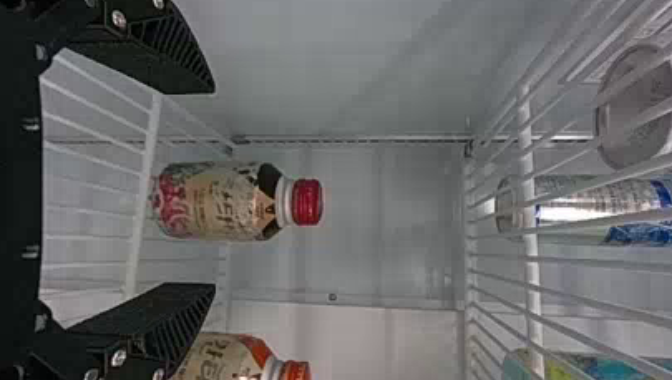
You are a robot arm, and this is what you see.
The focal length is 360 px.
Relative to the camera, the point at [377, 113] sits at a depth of 34.3 centimetres.
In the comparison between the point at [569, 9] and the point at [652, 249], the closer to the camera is the point at [569, 9].
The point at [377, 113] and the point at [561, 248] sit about 26.2 centimetres from each other.
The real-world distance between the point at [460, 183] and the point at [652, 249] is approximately 22.1 centimetres.
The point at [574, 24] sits 17.4 centimetres from the camera.
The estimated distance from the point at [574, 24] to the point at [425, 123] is 19.3 centimetres.
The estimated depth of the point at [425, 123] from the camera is 36.4 centimetres.
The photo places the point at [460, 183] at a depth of 41.8 centimetres.
